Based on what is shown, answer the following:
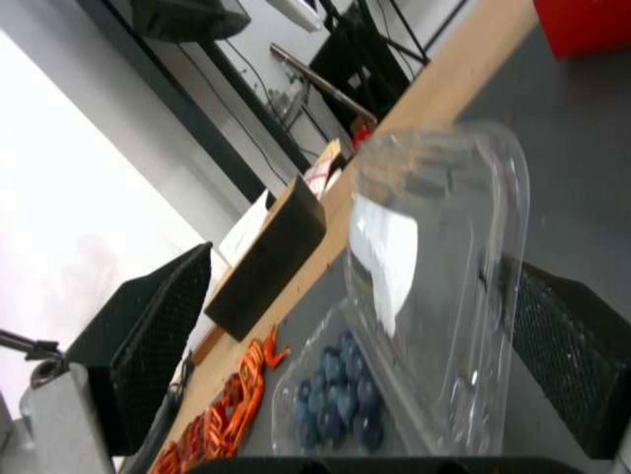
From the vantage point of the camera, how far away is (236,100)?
1.124 meters

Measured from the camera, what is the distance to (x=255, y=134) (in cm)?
111.3

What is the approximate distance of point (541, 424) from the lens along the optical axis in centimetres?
14.8

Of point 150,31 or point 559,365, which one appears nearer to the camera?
point 559,365

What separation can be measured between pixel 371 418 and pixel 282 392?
0.540 ft

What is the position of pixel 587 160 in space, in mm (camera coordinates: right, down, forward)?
(176, -39, 206)

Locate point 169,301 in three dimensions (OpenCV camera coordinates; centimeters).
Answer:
(-4.1, 1.3, 9.0)

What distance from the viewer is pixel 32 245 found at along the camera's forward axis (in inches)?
27.31

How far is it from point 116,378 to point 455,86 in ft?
1.516

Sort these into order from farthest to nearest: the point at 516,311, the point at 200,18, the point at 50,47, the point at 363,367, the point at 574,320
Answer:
the point at 200,18 > the point at 50,47 > the point at 363,367 > the point at 516,311 > the point at 574,320

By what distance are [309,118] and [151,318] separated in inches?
66.23

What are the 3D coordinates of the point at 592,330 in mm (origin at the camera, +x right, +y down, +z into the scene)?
(66, 16, 75)

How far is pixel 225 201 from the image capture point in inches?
32.17

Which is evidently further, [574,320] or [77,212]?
[77,212]

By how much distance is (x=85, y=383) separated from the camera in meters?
0.065

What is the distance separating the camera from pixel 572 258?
17.9 centimetres

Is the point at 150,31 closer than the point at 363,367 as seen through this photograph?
No

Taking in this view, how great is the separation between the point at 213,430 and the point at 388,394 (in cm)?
23.9

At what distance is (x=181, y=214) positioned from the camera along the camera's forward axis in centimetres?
66.9

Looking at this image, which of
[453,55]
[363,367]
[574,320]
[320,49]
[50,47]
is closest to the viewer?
[574,320]

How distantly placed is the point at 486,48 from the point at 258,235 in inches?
14.88

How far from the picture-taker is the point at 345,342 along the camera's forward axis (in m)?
0.278

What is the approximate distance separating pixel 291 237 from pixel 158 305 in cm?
42.5
